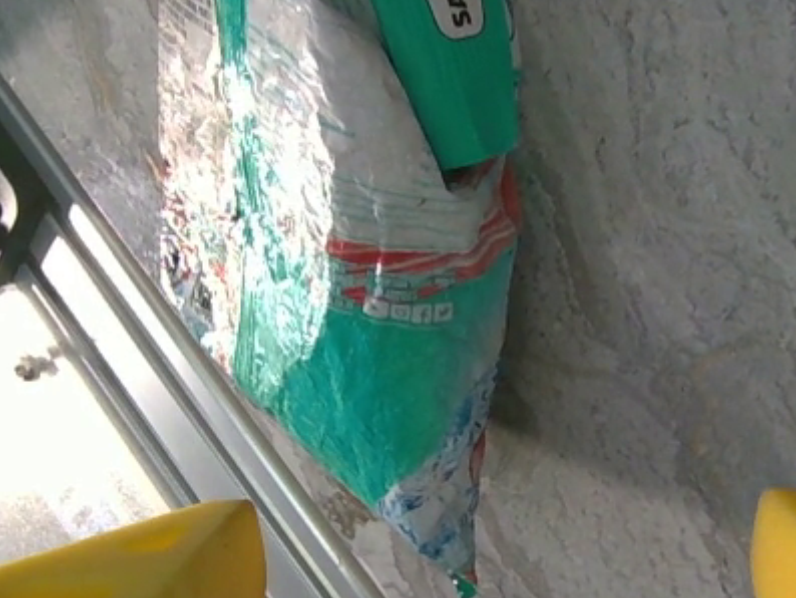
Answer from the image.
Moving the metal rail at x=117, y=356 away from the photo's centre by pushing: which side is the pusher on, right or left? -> right
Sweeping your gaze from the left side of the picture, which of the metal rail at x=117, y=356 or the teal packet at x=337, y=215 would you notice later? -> the teal packet
